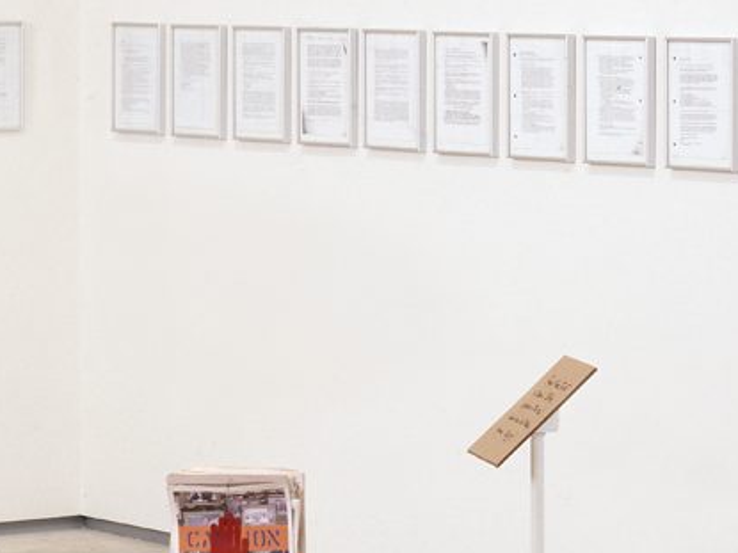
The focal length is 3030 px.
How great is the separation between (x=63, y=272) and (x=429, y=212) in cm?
214

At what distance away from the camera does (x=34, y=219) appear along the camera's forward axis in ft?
37.9

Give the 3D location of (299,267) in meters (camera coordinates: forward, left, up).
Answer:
(10.56, 0.24, 0.03)

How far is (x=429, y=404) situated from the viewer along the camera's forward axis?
10.0 meters

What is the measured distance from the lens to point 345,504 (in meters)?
10.4

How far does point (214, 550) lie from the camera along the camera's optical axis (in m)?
7.69

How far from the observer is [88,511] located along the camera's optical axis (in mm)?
11724

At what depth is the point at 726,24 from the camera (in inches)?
354

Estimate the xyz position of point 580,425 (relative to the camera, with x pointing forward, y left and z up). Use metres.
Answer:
(9.44, -0.66, -0.46)

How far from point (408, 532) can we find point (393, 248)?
95 cm

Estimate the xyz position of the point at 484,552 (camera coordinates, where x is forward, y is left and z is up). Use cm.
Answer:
(987, -38, -90)

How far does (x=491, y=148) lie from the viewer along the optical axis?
976cm

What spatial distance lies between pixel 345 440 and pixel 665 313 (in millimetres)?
1586

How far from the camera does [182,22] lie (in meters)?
11.1

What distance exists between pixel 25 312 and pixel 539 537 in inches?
194

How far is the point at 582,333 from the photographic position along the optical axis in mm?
9453

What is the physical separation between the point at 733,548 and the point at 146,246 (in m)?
3.10
